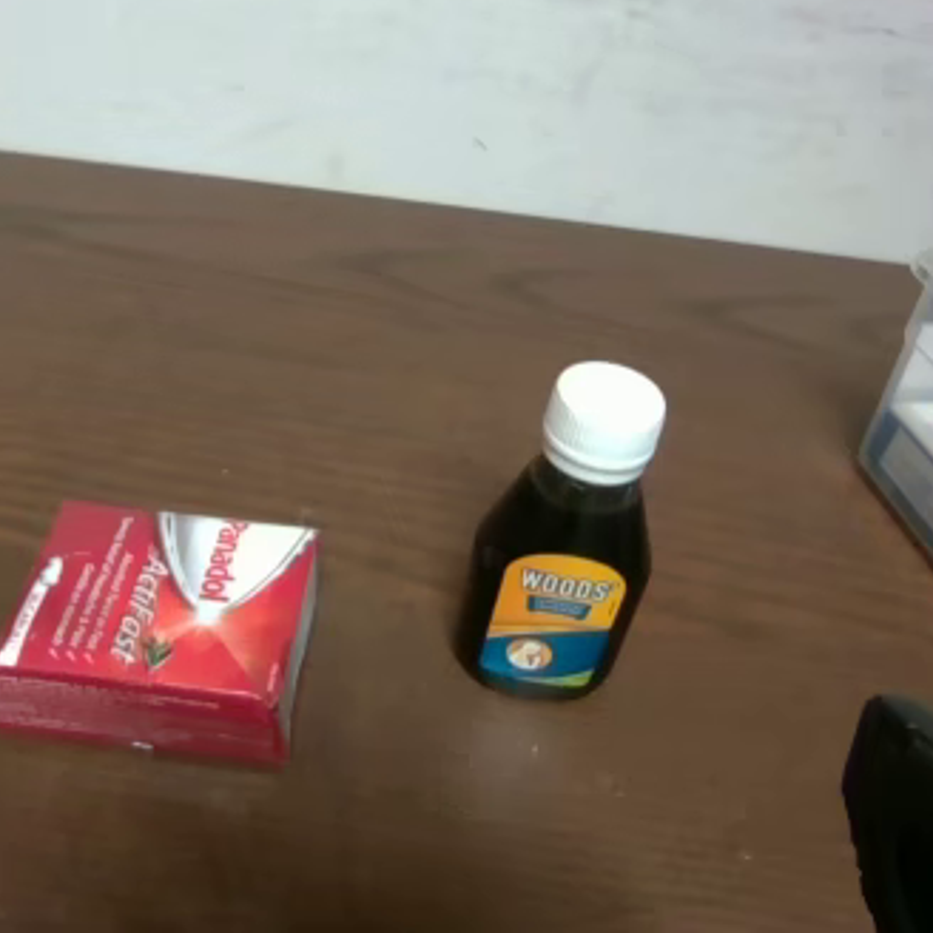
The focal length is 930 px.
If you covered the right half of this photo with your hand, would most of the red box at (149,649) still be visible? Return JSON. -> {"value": "yes"}
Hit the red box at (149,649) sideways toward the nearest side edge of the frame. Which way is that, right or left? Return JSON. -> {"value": "left"}
